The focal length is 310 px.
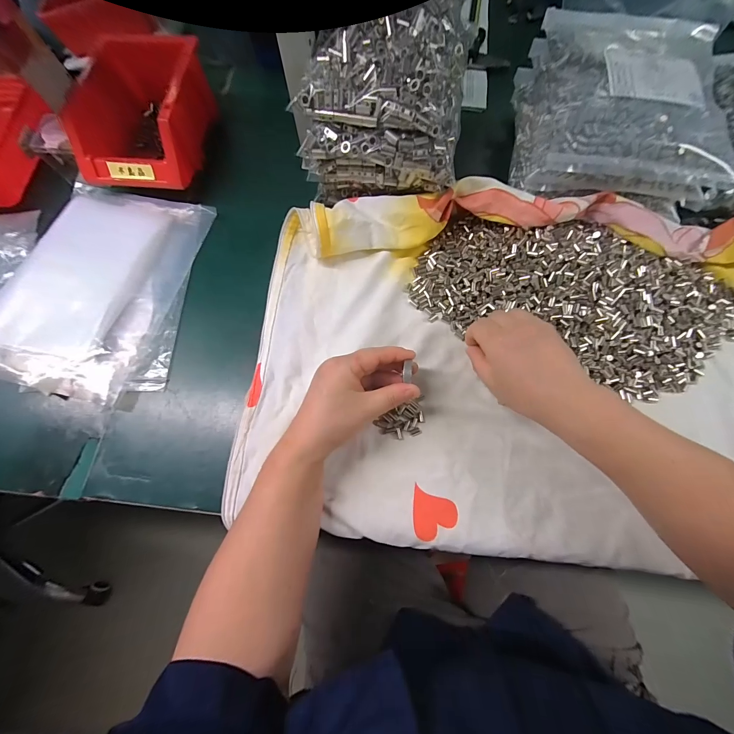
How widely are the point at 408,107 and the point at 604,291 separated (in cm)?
27.2

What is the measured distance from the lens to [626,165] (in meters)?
0.321

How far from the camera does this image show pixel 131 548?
0.989 m

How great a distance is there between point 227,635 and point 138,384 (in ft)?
0.817

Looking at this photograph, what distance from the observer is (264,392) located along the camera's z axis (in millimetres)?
324

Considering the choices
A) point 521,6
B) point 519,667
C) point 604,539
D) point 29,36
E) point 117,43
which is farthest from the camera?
point 521,6

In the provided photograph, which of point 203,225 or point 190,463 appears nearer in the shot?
point 190,463

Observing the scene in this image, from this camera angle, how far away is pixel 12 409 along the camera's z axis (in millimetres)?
331

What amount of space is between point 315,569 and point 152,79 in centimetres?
68.1

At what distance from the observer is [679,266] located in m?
0.366

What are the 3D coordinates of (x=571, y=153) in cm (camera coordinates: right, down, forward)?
(20.7, -21.6, 31.8)

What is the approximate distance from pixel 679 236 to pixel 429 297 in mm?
297

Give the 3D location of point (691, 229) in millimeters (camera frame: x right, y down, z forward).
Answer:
(375, -159, 362)

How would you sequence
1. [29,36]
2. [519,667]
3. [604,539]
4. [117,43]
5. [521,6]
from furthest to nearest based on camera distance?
[521,6], [117,43], [29,36], [604,539], [519,667]

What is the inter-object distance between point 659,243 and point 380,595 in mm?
539

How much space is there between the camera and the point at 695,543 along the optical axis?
0.214m

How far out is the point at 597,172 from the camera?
1.096ft

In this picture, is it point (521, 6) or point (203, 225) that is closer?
point (203, 225)

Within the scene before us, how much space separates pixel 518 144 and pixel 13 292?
617 mm

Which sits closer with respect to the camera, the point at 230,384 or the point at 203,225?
the point at 230,384

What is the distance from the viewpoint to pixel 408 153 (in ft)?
1.017

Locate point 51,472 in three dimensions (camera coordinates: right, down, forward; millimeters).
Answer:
(-312, 104, 310)

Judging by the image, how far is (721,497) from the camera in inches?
8.05
